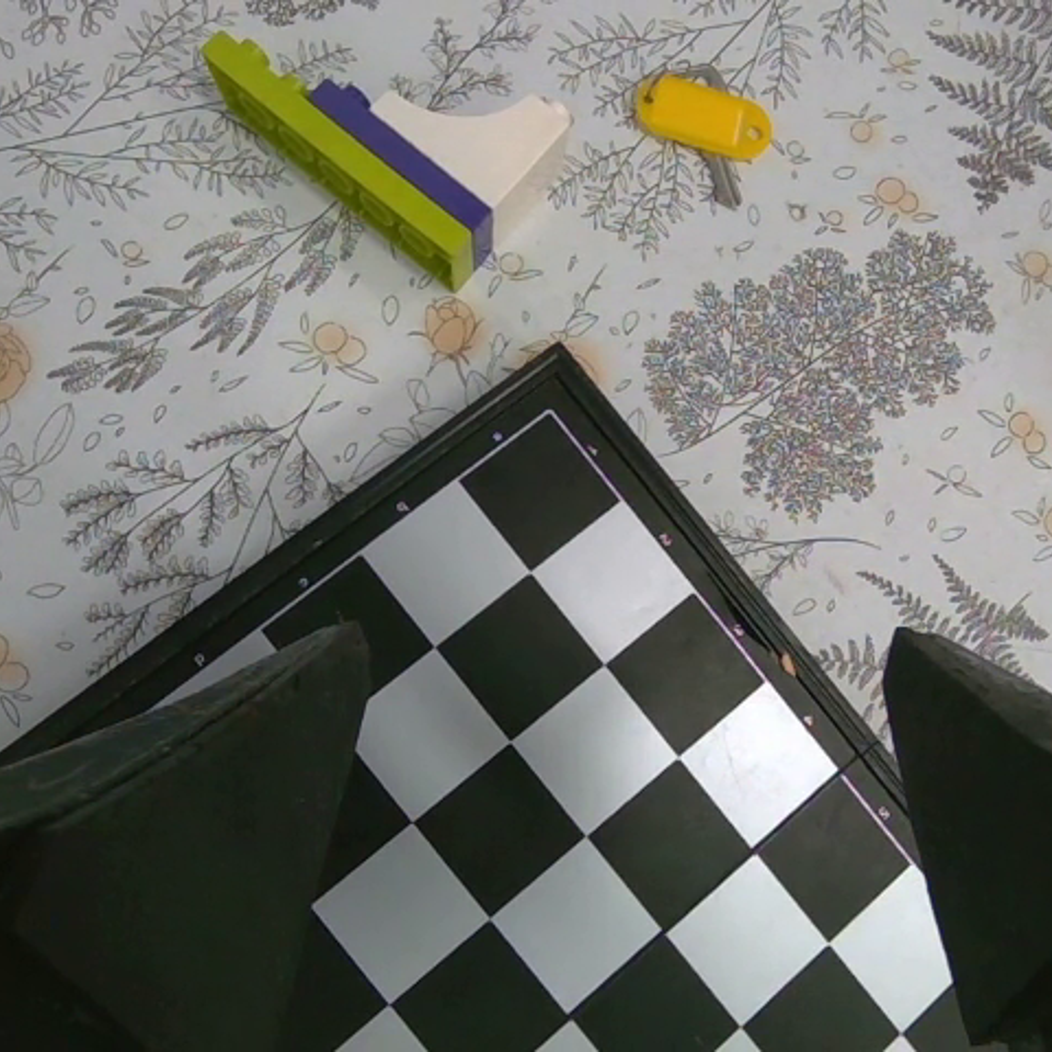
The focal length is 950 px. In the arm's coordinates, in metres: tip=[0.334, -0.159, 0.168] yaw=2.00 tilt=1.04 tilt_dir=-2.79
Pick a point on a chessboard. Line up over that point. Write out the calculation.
Chessboard: pixel (619, 877)
Spot straight below the gripper: (562, 670)
Error right in the image ≈ 0.018 m
Error up in the image ≈ -0.060 m
Image right, in the arm's axes = (cos(yaw), sin(yaw)) = (cos(2.00), sin(2.00)) = (-0.416, 0.909)
Image up, in the arm's axes = (-sin(yaw), cos(yaw)) = (-0.909, -0.416)
Move = error right × image right + error up × image up = 0.018 × (-0.416, 0.909) + (-0.060) × (-0.909, -0.416) = (0.047, 0.041) m
Goal = tip + move = (0.334, -0.159) + (0.047, 0.041) = (0.381, -0.118) m
Length of the move = √(0.047² + 0.041²) = 0.062 m
Lined up before moving (within 0.02 m)? 0.062 ≥ 0.02, so no
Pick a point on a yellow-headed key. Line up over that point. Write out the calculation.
Yellow-headed key: pixel (695, 115)
Spot straight below the gripper: (562, 670)
Error right in the image ≈ 0.043 m
Error up in the image ≈ 0.189 m
Image right, in the arm's axes = (cos(yaw), sin(yaw)) = (cos(2.00), sin(2.00)) = (-0.416, 0.909)
Image up, in the arm's axes = (-sin(yaw), cos(yaw)) = (-0.909, -0.416)
Move = error right × image right + error up × image up = 0.043 × (-0.416, 0.909) + 0.189 × (-0.909, -0.416) = (-0.190, -0.040) m
Goal = tip + move = (0.334, -0.159) + (-0.190, -0.040) = (0.144, -0.199) m
Length of the move = √((-0.190)² + (-0.040)²) = 0.194 m
Lined up before moving (within 0.02 m)? 0.194 ≥ 0.02, so no
